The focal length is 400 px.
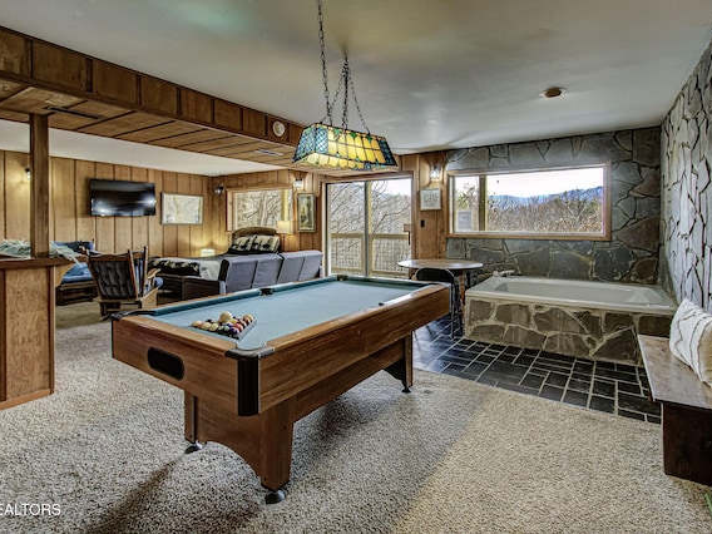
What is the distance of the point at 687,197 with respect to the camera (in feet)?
11.1

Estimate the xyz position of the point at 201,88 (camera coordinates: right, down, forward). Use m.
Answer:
(-1.38, -1.59, 3.56)

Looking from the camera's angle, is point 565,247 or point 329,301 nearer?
point 329,301

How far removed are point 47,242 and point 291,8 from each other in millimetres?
2462

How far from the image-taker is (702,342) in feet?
7.13

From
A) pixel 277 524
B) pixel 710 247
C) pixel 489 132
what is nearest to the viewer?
pixel 277 524

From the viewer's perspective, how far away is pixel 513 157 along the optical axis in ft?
19.2

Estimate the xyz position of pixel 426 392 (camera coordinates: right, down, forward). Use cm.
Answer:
(53, 94, 302)

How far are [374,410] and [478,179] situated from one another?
15.0 feet

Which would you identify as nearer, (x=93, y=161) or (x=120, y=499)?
(x=120, y=499)

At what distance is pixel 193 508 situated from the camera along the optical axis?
1.76m

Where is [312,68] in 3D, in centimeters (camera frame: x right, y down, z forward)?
(-33, -153, 309)

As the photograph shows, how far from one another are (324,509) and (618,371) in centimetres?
302

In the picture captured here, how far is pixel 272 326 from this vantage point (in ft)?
6.58

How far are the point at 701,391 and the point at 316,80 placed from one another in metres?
3.28

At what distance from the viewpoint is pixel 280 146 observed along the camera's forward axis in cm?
467

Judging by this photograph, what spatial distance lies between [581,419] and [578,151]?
13.3ft

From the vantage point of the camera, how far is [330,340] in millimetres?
1766

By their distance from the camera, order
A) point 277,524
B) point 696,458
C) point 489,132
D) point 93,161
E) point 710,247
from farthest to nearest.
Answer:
point 93,161 > point 489,132 > point 710,247 > point 696,458 > point 277,524

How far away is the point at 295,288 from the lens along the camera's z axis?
3074 millimetres

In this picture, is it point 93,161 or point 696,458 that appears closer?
point 696,458

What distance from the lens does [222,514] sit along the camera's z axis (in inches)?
68.0

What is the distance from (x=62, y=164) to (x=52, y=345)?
5745 millimetres
